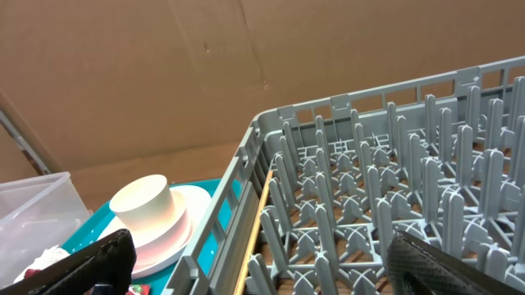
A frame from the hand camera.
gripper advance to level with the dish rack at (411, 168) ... 21.1cm.
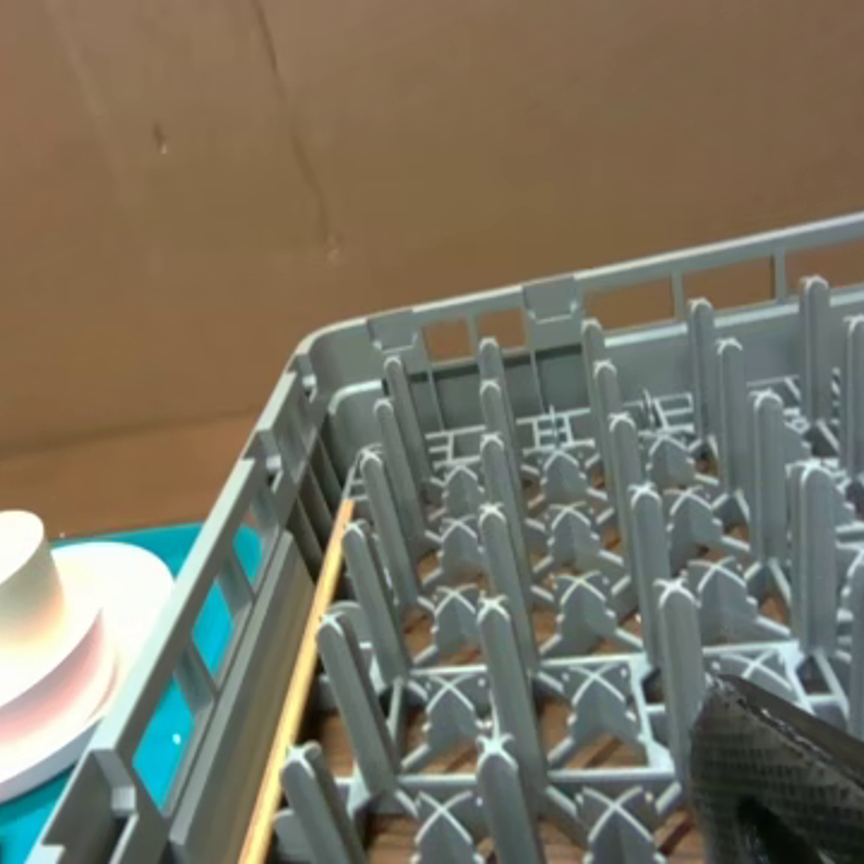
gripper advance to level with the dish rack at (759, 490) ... 21.1cm.
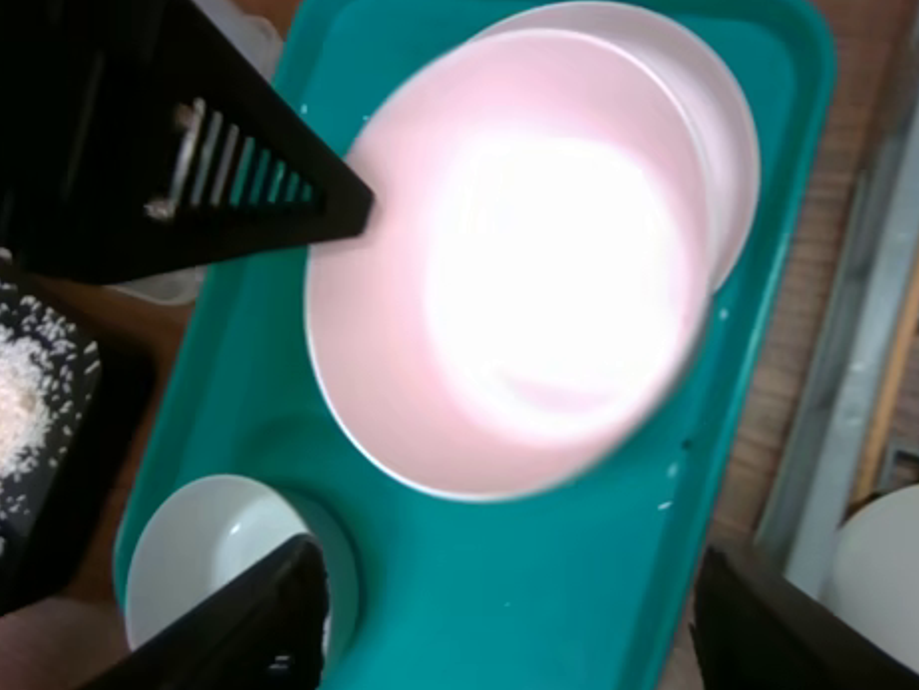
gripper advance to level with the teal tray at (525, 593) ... 15.4cm.
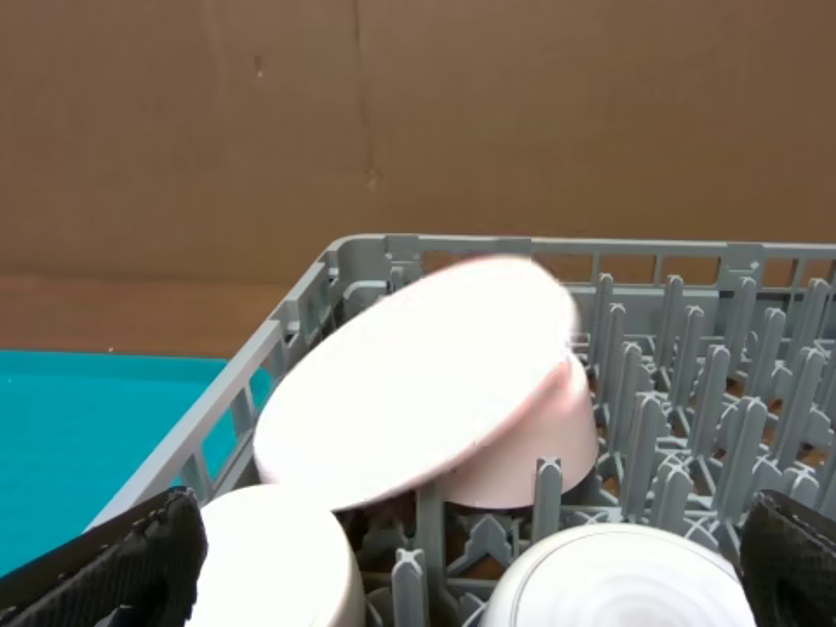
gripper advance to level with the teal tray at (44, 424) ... 26.2cm.
